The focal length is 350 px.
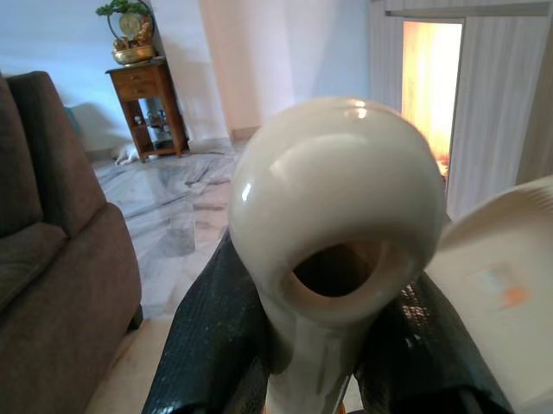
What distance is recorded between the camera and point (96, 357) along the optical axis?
872 mm

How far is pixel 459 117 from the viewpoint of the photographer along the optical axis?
45.01 inches

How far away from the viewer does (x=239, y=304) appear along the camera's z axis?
0.205 feet

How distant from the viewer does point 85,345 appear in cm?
83.6

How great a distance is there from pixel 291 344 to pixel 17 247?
34.63 inches

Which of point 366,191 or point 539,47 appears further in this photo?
point 539,47

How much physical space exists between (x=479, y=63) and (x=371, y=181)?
44.79 inches

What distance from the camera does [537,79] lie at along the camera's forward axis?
2.457 ft

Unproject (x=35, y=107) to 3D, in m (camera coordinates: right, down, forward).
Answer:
(-0.549, -0.228, 0.793)

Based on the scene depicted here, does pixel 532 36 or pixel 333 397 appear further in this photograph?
pixel 532 36

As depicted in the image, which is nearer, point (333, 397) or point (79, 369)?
point (333, 397)

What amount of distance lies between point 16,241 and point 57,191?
13.5 cm

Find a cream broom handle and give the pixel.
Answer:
(333, 224)

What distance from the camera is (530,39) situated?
76.1cm

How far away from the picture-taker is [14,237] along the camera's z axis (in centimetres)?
75.6

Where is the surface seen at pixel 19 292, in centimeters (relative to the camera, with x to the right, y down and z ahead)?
(-54.1, 17.7, 73.4)

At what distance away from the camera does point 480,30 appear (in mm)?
954

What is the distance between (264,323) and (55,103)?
0.976 m
